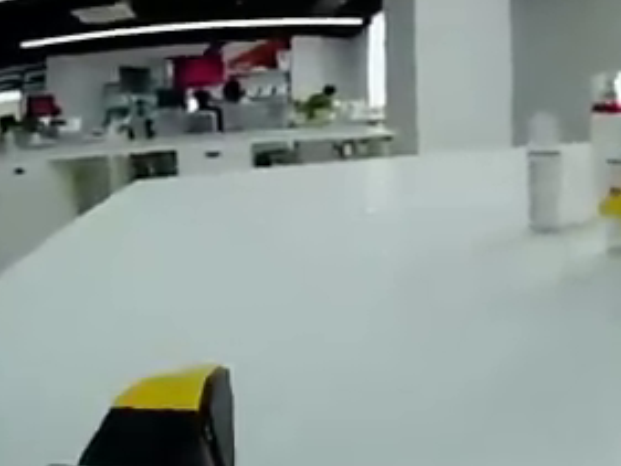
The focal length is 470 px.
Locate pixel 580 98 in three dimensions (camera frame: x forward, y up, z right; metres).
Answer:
(2.940, 0.986, 1.978)

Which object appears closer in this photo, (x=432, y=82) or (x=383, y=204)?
(x=383, y=204)

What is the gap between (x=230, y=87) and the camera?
4544 mm

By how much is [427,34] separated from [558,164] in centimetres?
254.5

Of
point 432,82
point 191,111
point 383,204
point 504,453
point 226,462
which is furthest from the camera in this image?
point 191,111

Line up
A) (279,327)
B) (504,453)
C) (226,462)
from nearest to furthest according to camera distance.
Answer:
(226,462) < (504,453) < (279,327)

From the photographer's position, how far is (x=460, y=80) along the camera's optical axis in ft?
8.87

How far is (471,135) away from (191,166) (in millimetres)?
1731

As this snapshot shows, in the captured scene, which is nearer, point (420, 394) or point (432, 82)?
point (420, 394)

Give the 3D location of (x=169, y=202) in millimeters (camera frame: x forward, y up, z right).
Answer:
(764, 43, -241)

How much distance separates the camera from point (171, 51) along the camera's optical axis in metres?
5.34

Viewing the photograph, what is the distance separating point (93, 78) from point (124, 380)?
19.758 ft

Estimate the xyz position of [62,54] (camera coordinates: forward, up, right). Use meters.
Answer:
(5.210, 2.052, -3.419)

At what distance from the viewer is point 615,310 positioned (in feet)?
0.81

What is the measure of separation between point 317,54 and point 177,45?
5.998 feet

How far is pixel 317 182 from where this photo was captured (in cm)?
85.0

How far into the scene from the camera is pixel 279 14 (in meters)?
5.24

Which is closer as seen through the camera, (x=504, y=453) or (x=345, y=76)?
(x=504, y=453)

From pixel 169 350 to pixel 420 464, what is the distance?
171mm

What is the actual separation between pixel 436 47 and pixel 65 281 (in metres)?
2.73

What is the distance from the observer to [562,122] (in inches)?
125.92

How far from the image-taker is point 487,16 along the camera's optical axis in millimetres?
2611

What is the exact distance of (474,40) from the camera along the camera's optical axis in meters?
2.65
